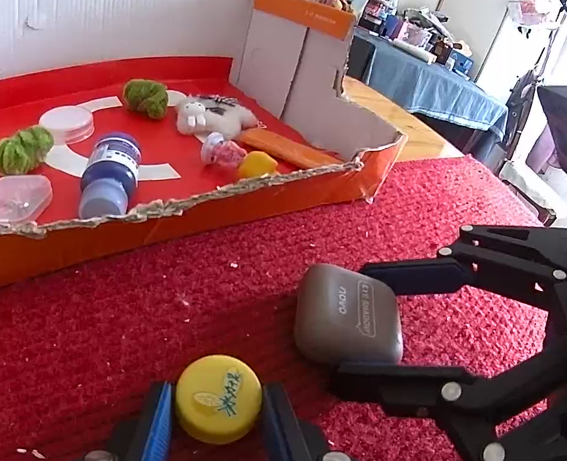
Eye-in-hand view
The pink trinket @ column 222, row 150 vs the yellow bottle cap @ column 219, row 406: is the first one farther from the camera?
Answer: Yes.
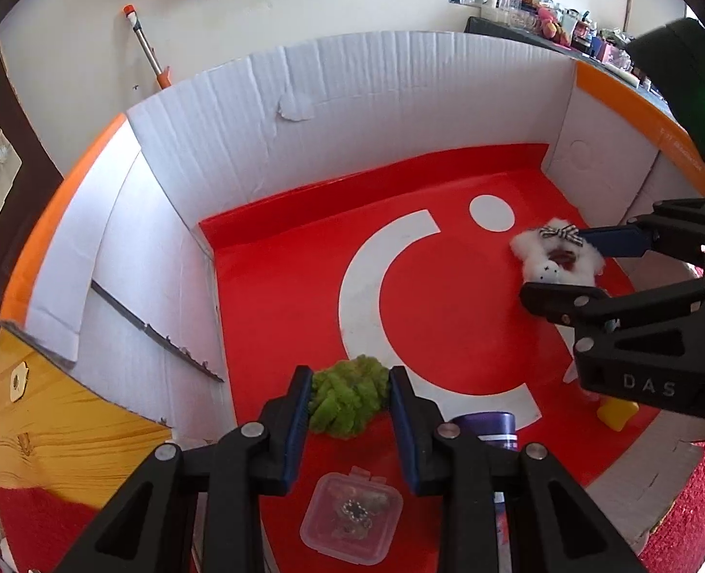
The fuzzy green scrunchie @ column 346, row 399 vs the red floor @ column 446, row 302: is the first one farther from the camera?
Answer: No.
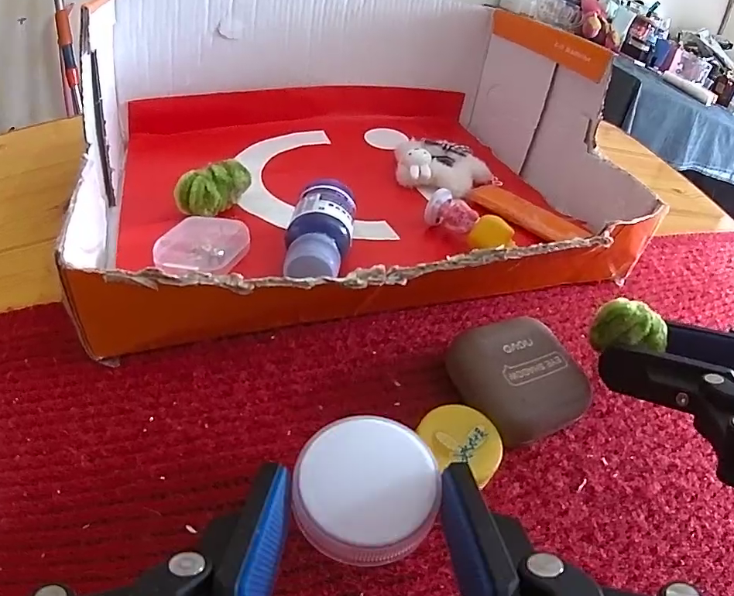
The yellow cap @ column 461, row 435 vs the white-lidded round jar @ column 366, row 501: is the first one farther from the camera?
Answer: Yes.
